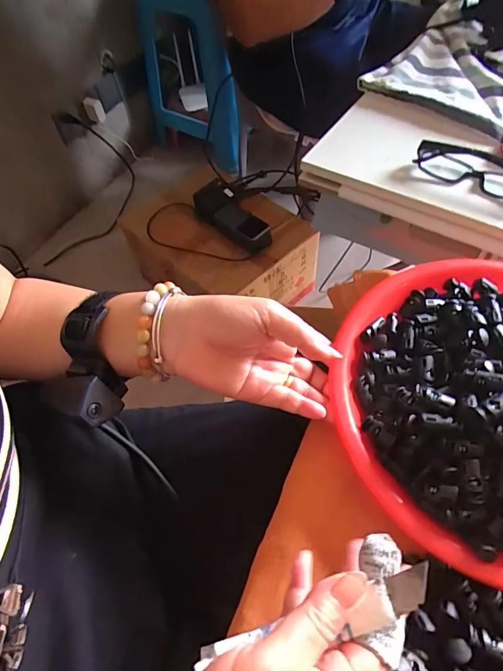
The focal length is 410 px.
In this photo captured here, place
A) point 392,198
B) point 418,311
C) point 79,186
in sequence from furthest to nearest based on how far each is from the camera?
point 79,186
point 392,198
point 418,311

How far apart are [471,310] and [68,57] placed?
1169 millimetres

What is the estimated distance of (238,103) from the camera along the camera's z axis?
0.937 m

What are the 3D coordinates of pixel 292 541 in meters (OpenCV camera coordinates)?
(0.029, 0.144, 0.284)

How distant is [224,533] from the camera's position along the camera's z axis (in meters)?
0.349

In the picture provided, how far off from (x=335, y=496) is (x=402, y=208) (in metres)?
0.317

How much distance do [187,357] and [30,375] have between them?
0.146 m

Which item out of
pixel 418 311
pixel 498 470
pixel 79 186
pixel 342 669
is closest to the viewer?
pixel 342 669

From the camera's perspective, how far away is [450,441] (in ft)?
0.891

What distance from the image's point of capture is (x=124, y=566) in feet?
1.035

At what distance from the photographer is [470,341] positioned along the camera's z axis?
0.313m

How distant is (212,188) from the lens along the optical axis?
0.920 m

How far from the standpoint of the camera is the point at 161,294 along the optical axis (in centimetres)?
29.4

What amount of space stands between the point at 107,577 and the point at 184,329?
201 mm

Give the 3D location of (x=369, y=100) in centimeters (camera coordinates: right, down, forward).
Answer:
(15.9, -31.8, 54.8)

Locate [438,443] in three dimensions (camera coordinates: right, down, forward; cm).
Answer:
(12.7, 7.4, 27.5)

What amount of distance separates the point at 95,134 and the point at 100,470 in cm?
106.0

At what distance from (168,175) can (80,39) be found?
0.416m

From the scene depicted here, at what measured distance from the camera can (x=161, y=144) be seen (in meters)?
1.312

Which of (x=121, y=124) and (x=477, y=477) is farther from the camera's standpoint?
(x=121, y=124)

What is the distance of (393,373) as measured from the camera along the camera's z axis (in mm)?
324

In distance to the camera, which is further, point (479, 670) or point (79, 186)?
point (79, 186)

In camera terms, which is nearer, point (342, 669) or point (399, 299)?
point (342, 669)
